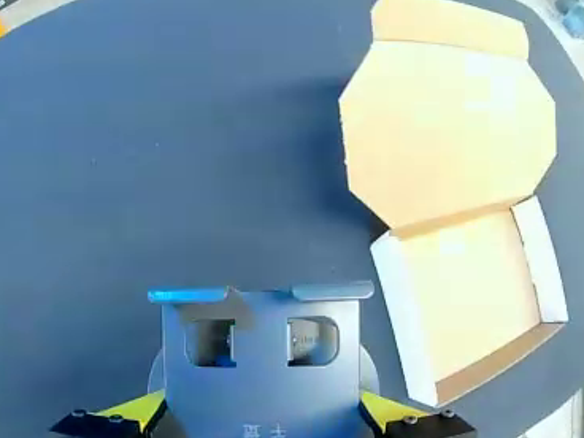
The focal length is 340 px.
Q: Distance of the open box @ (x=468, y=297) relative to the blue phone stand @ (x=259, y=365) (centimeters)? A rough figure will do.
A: 27 cm
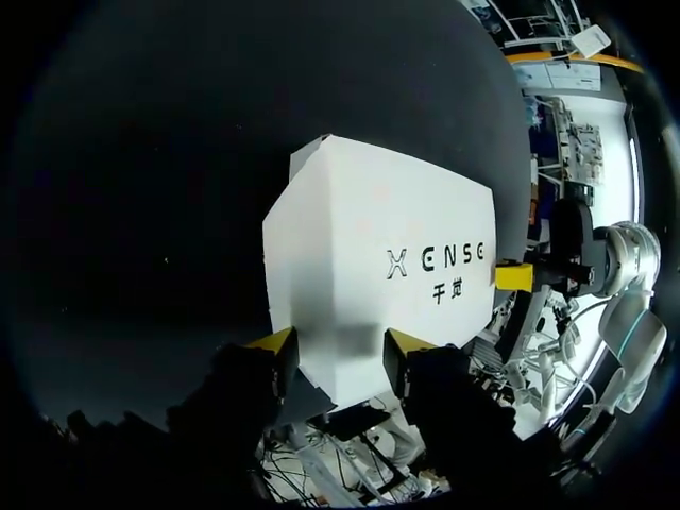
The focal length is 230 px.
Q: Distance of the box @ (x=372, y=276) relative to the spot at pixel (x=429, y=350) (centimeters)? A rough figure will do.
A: 5 cm
